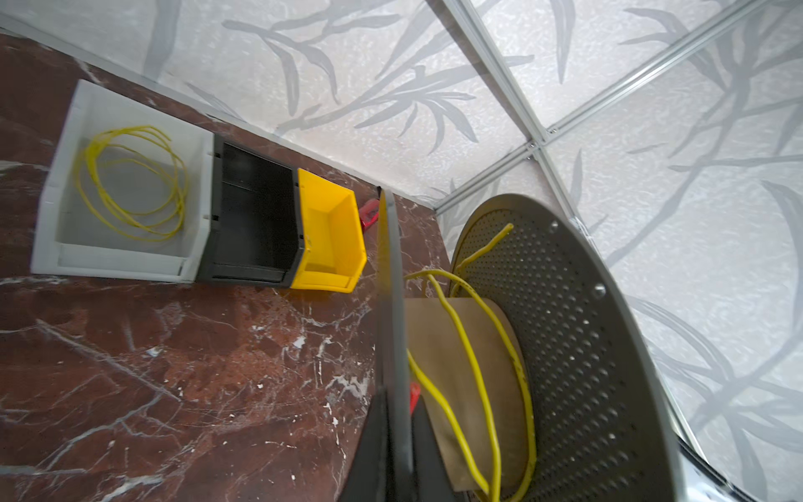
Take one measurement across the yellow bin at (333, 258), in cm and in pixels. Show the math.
Actual size: about 18.7 cm
Opposite edges: (327, 290), (334, 183)
Size in the image = sqrt((334 - 327)^2 + (290 - 183)^2) = 107 px
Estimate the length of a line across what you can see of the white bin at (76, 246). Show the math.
Actual size: about 18.7 cm
Opposite edges: (116, 277), (139, 103)
Size in the image = sqrt((139 - 116)^2 + (277 - 103)^2) = 176 px
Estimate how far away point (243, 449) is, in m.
0.332
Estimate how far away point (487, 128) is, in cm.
76.3
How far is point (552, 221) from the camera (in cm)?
11.5
